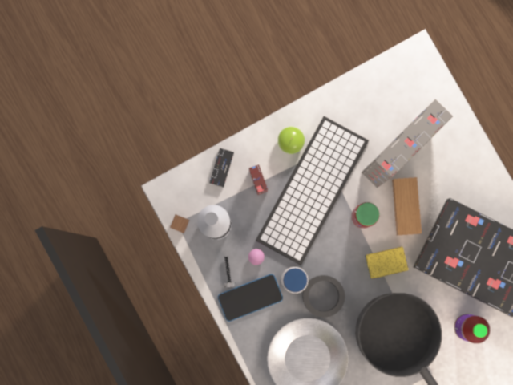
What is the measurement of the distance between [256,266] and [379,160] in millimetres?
469

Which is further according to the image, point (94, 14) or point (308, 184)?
point (94, 14)

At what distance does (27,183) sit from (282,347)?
1.164 meters

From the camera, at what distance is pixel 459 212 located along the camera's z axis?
264.7cm

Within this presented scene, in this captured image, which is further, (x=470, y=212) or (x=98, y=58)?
(x=98, y=58)

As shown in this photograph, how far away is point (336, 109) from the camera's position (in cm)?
272.0

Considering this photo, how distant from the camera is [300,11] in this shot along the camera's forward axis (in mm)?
3456

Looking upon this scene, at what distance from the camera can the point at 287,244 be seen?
267.8 cm

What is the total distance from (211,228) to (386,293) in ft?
1.592

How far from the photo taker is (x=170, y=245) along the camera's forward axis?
3401mm

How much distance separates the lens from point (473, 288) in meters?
2.633

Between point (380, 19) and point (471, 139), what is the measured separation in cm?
86.3

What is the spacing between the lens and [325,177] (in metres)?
2.690

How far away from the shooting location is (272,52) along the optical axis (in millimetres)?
3446

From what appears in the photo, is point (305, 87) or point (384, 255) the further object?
point (305, 87)

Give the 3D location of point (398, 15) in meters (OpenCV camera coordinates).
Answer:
(0.457, -0.567, 3.455)

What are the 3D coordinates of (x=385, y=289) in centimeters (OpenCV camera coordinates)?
(32.3, 24.3, 268.6)

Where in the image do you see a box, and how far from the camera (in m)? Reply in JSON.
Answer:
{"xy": [258, 180], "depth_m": 2.623}
